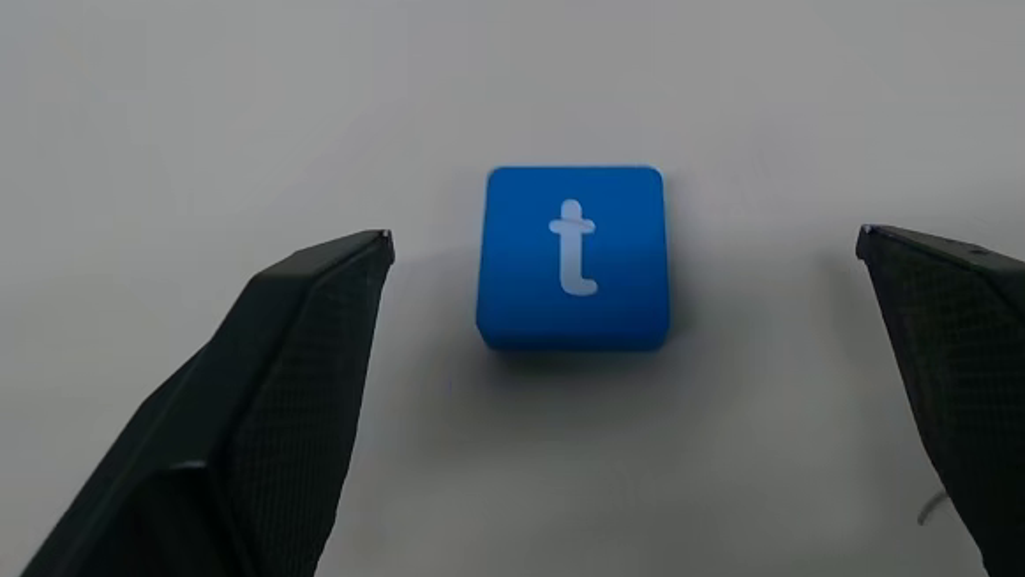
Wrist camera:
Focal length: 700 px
(1) How far should the jaws open to grab the blue block? In cm, please. Leave out the unit.
Solution: 3.2
